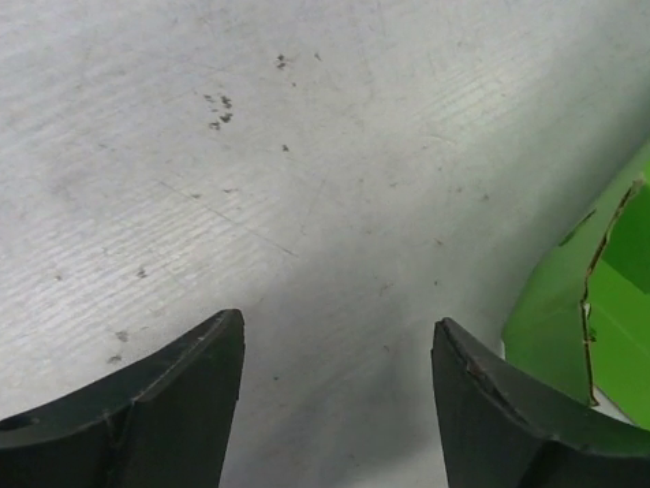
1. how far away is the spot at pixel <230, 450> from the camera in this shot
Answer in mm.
164 mm.
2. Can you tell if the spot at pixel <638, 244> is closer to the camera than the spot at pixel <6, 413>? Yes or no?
Yes.
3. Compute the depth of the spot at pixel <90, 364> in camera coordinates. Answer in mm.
160 mm.
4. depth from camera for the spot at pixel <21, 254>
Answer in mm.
160 mm.
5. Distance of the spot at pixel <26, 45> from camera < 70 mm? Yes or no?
No.
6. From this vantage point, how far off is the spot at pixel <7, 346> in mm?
157 mm.
